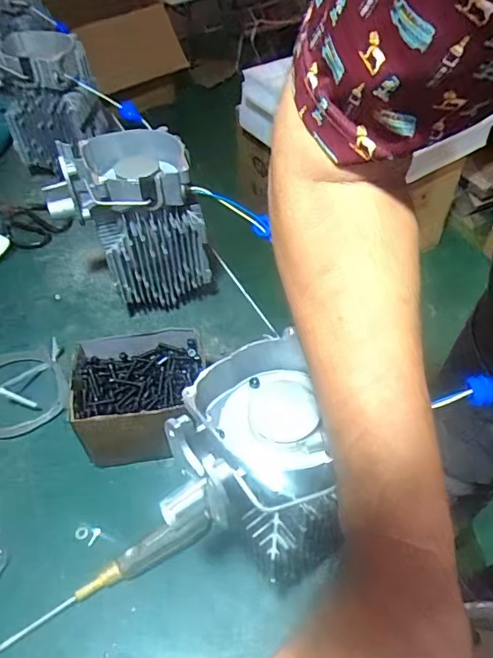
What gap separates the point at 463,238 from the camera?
1.81 metres

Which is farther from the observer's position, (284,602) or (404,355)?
(284,602)

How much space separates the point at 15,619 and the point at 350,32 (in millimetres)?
517

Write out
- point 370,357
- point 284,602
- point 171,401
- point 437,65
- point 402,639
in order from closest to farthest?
1. point 437,65
2. point 402,639
3. point 370,357
4. point 284,602
5. point 171,401

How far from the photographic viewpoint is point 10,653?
42.4 cm

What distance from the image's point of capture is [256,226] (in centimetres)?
58.6

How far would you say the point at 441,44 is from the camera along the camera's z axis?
0.19 metres

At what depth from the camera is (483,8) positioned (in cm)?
17.3

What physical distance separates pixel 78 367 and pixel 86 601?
219mm

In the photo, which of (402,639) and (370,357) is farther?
(370,357)

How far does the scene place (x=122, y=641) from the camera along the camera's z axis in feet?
1.43

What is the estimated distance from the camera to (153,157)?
0.60 m

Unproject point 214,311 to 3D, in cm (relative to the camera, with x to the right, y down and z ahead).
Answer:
(-4.3, -2.3, 67.7)

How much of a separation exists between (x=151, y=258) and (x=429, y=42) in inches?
17.57

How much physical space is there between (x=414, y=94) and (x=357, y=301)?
0.325ft

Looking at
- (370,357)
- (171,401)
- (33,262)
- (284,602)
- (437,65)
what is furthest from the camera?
(33,262)

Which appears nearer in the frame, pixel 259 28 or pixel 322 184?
pixel 322 184

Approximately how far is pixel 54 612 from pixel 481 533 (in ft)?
3.18

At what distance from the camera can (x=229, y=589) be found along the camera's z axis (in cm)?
46.1

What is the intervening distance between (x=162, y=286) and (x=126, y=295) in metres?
0.05

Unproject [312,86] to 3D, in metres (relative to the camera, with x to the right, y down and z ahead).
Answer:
(0.032, -0.119, 0.249)

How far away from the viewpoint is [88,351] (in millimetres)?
539

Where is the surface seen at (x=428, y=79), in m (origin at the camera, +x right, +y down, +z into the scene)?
(0.073, -0.100, 0.203)
